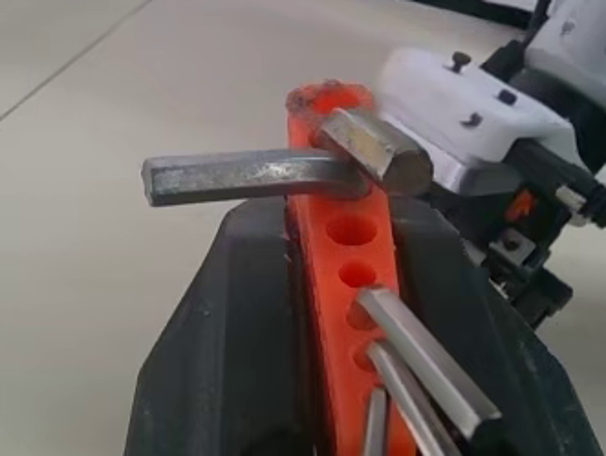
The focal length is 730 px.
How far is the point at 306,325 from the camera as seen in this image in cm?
6.9

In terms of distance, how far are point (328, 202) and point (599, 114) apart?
0.672 ft

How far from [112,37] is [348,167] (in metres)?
0.455

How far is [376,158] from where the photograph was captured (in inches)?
2.87

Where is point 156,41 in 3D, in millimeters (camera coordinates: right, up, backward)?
(-104, 133, -499)

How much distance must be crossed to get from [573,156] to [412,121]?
1.89 inches

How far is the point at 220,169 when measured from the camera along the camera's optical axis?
0.243 ft

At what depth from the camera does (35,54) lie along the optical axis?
447mm

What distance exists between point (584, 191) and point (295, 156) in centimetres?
14.4

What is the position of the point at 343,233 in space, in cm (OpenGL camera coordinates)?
(0.4, 0.0, -7.7)

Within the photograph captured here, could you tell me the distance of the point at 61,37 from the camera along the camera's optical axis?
474 millimetres

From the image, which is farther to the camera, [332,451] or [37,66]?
[37,66]

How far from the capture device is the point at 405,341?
63mm

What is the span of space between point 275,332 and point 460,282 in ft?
0.063

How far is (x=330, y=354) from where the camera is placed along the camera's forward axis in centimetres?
6.5

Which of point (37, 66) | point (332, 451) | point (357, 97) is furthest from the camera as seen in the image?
point (37, 66)

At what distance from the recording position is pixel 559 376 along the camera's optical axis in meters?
0.067

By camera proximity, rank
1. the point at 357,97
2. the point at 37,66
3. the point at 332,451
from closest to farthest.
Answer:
the point at 332,451 → the point at 357,97 → the point at 37,66

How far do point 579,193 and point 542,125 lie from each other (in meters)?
0.021

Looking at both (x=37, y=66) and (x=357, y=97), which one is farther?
(x=37, y=66)

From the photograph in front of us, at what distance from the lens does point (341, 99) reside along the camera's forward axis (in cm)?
8.5

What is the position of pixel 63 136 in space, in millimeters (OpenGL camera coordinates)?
(-129, 49, -377)
